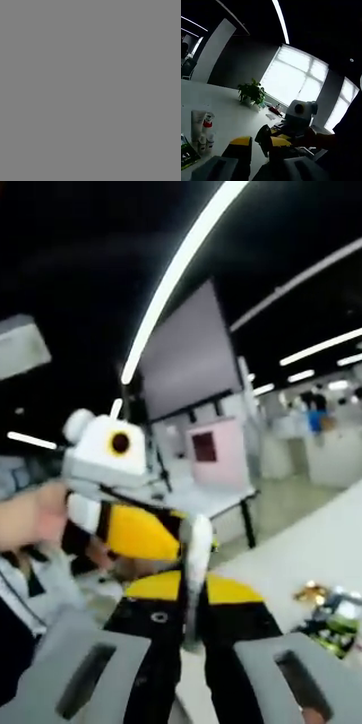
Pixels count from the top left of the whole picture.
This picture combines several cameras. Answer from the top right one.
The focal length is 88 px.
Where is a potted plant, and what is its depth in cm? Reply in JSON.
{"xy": [251, 92], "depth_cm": 111.6}
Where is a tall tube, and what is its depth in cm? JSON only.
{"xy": [197, 122], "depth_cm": 24.3}
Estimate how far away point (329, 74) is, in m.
1.941
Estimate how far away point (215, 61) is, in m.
2.618
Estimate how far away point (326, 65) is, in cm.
198.4
